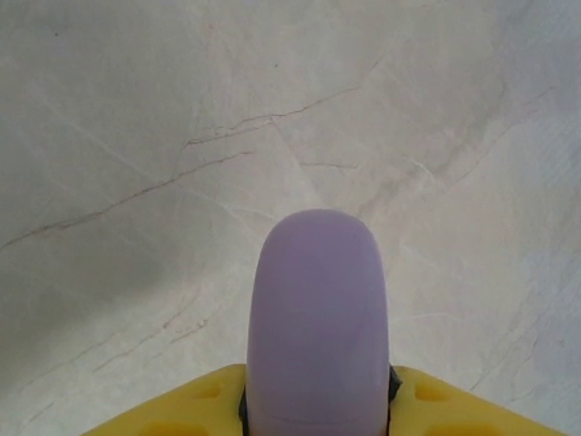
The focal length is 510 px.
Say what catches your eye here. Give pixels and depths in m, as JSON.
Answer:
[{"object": "round purple disc", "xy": [317, 347], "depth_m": 0.067}]

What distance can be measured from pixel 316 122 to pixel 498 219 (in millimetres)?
140

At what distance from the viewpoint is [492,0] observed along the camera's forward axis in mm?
251

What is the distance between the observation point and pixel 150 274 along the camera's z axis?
0.396 feet

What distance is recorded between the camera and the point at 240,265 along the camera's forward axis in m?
0.139

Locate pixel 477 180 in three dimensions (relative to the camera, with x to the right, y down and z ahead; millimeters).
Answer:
(89, -18, 239)

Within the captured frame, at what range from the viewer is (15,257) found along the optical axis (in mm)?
100

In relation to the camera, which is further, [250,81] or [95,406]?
[250,81]

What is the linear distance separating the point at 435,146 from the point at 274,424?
0.168 meters

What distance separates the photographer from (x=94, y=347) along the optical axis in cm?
11.2

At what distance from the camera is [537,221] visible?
0.296m

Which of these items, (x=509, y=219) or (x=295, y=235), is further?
(x=509, y=219)

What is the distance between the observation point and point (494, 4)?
25.2 centimetres

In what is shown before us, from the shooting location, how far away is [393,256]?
0.190m

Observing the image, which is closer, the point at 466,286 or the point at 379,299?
the point at 379,299

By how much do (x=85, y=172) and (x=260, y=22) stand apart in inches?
2.61

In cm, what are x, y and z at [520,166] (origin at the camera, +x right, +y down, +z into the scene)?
(12.8, -2.9, 27.7)
